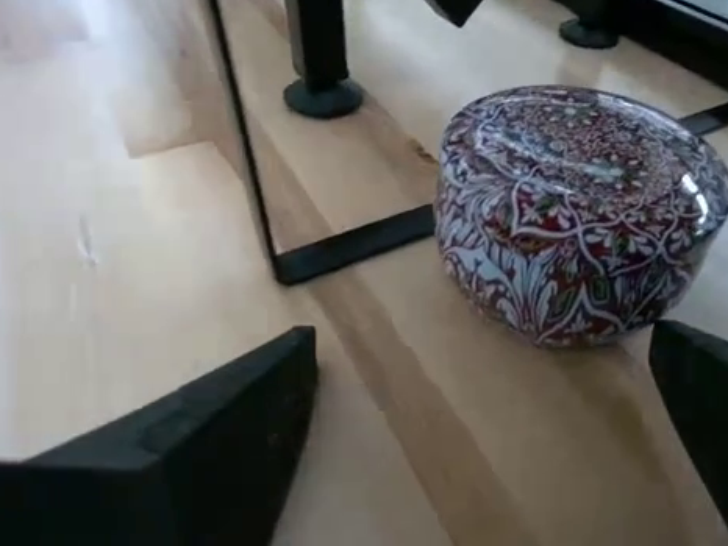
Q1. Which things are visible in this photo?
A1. A round patterned container, a black strip or thin frame, black feet of some equipment, and dark gripper fingers are visible.

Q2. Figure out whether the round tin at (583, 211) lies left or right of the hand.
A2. Right

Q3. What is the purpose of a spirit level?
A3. Checking whether a surface is level or plumb

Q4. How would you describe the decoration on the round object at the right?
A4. An ornate floral and leafy pattern

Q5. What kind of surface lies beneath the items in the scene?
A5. The items are on a light brown wooden surface with visible variations in tone.

